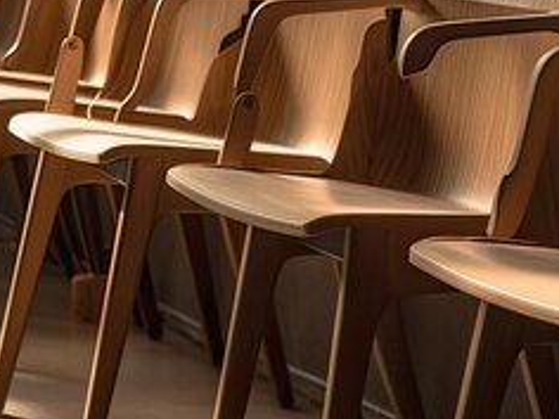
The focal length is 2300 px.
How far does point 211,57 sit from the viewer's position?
4249 millimetres

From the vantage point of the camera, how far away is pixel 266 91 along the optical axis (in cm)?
399

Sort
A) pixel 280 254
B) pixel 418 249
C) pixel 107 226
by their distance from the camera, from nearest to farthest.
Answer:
pixel 418 249, pixel 280 254, pixel 107 226

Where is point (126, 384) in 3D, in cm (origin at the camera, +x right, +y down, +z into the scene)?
(-29, 33, 440)

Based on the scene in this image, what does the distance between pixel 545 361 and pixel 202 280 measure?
4.49 ft

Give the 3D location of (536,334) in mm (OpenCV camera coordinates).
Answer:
(313, 153, 2804)

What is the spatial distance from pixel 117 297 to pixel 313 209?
2.53ft

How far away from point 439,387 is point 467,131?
0.60 m

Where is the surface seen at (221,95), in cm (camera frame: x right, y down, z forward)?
(-10, -20, 406)

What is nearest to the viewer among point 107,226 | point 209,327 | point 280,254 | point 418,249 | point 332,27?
point 418,249

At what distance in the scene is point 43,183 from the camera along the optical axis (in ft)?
13.2

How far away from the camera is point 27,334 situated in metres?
4.88

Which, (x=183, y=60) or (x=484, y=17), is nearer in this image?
(x=484, y=17)

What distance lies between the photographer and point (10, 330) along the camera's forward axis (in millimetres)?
4120

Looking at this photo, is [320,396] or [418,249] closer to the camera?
[418,249]

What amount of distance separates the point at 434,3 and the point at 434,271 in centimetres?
95

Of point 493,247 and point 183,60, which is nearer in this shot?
point 493,247

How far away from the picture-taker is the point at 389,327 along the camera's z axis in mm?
3721

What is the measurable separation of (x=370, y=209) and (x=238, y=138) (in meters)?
0.55

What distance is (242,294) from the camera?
3.27 meters

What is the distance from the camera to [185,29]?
439cm

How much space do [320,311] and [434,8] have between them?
2.95ft

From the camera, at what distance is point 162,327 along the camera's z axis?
4922 millimetres
